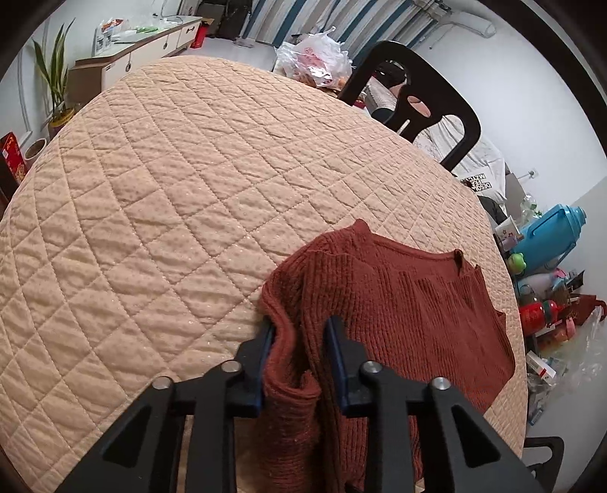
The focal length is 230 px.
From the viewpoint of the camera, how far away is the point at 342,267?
0.128 metres

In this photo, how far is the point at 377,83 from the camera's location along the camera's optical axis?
82.29 inches

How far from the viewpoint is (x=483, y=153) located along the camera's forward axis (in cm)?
143.1

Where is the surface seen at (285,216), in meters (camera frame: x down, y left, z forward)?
(-0.031, 0.010, 0.164)

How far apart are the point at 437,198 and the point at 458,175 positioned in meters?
1.804

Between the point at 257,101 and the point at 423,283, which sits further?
the point at 257,101

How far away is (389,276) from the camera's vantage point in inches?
6.37

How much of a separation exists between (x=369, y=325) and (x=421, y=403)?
6.9cm

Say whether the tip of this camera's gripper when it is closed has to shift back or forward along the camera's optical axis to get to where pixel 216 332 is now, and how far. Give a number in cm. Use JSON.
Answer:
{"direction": "back", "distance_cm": 1.9}

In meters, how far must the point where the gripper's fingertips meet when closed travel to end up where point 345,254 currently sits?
0.047

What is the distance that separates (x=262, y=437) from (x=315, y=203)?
0.535 ft

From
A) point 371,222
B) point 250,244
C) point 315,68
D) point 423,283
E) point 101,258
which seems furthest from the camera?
point 315,68

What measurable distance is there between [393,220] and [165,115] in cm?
24.6

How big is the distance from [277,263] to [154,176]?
103 mm

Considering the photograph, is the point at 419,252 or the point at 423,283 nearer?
the point at 423,283

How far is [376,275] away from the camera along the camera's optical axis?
154 millimetres

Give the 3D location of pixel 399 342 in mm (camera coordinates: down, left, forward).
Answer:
(53, -65, 137)

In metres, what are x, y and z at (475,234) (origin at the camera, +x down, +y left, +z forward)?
(-0.052, -0.353, 0.369)

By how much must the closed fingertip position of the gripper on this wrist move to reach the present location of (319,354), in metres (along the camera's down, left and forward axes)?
(0.009, -0.010, -0.027)

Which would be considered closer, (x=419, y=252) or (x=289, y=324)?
(x=289, y=324)

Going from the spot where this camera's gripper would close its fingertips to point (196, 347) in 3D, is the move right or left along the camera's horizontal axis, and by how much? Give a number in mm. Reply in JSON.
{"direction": "left", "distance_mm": 51}

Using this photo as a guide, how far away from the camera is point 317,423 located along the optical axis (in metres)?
0.091

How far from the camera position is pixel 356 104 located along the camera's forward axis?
1.130 metres

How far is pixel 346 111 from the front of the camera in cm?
31.1

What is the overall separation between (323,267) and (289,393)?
0.226ft

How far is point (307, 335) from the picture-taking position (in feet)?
0.357

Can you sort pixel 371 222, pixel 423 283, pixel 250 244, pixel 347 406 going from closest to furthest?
pixel 347 406, pixel 250 244, pixel 423 283, pixel 371 222
